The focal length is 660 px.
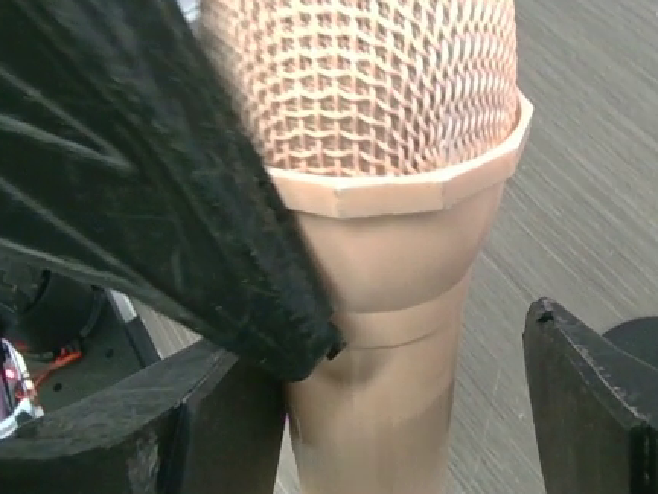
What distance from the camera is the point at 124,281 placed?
9.5 centimetres

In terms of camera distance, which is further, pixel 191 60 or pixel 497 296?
pixel 497 296

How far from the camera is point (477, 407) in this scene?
1.330ft

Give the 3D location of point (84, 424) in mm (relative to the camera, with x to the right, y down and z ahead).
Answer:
(-28, 21, 81)

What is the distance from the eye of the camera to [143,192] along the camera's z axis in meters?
0.082

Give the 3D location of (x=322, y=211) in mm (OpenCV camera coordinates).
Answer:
(-1, -4, 78)

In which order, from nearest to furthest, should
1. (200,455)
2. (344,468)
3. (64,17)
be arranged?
(64,17), (200,455), (344,468)

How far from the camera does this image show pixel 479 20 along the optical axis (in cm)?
7.6

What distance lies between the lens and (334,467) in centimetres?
11.4

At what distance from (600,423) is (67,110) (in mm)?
77

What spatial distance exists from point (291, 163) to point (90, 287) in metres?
0.446

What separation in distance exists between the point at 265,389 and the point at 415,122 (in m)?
0.066

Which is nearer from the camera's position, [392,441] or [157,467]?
[157,467]

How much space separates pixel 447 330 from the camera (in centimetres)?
9.6

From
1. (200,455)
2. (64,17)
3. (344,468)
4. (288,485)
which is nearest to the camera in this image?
(64,17)

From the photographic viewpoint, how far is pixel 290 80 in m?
0.076

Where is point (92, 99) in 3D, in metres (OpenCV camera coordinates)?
(-0.025, -0.016, 0.074)

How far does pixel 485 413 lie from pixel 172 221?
356 mm

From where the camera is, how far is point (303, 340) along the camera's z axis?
89 mm

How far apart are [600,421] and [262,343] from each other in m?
0.047

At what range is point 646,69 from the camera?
486 millimetres

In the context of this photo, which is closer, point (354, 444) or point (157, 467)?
point (157, 467)
